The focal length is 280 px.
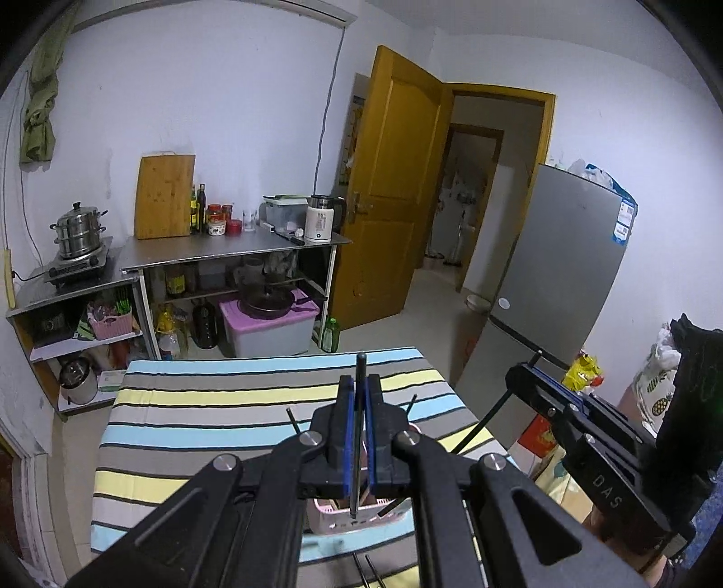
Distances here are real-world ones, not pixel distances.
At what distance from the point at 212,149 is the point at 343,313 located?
4.373ft

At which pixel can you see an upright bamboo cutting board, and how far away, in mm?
[163,196], 1062 mm

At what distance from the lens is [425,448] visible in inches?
2.85

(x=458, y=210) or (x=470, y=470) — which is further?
(x=458, y=210)

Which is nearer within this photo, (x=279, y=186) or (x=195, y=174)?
(x=195, y=174)

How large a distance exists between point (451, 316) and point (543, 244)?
1.609 m

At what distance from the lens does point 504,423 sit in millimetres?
1234

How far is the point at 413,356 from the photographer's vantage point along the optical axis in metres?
0.732

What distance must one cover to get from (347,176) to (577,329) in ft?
4.956

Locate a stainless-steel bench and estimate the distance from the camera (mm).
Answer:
(216, 249), 1106 mm

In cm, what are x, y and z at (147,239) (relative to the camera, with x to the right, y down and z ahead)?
(-106.0, -35.8, 107.3)

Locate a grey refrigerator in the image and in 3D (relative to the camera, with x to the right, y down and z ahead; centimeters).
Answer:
(559,266), at (83.3, -18.5, 91.8)

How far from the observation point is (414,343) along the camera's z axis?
6.656 ft

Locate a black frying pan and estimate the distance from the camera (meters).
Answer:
[267,302], 1.419 meters

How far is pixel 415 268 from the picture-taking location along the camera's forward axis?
11.506ft

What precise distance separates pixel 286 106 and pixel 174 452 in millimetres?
1702

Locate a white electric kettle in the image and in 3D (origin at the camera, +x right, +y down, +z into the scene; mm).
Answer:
(321, 217), at (-182, -464, 1320)

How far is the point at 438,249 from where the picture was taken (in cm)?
376.8

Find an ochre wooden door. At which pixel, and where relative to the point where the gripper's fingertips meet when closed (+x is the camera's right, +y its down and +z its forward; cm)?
(393, 189), offset (22.9, -81.8, 153.4)

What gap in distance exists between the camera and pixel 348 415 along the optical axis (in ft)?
0.297

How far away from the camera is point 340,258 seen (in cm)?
165.1

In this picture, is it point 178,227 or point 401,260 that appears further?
point 401,260

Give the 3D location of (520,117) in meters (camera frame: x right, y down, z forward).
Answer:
(1.676, -1.991, 1.980)
